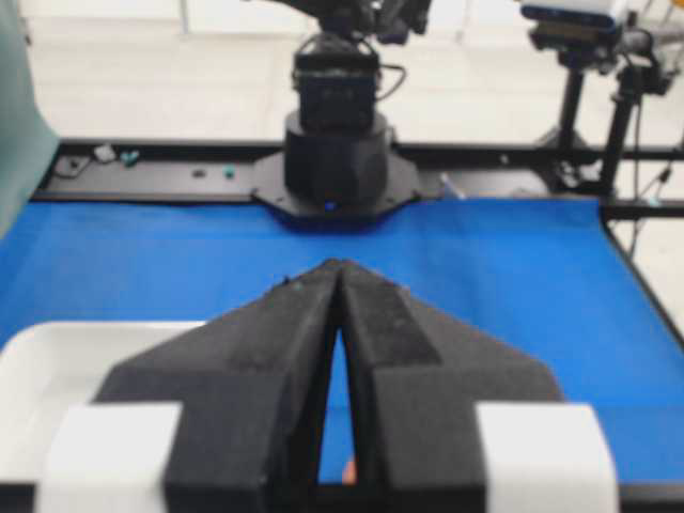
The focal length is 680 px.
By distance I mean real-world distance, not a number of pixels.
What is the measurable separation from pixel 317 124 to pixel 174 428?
0.700 meters

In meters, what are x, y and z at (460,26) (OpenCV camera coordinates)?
(0.814, -1.412, 4.242)

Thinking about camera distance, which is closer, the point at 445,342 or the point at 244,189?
the point at 445,342

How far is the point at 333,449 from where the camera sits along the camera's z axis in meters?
0.501

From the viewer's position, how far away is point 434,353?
3.57 inches

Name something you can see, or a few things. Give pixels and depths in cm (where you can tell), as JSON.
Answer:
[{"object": "arm bases", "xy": [337, 160], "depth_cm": 74.9}, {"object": "tape", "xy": [348, 470]}]

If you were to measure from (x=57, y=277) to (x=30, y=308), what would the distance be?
2.10 inches

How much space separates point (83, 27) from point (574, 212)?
4376mm

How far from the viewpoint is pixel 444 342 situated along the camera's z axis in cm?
9.8

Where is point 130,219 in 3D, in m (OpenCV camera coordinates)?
(-0.226, -0.037, 0.771)

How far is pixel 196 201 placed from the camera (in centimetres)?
80.3

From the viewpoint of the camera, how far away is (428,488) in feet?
0.225

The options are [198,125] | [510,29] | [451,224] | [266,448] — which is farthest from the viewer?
[510,29]

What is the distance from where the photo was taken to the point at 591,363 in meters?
0.579

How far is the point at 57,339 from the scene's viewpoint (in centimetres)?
53.3

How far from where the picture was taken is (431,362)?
8.6 centimetres

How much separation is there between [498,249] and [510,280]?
60 millimetres

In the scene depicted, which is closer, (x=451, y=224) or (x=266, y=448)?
(x=266, y=448)
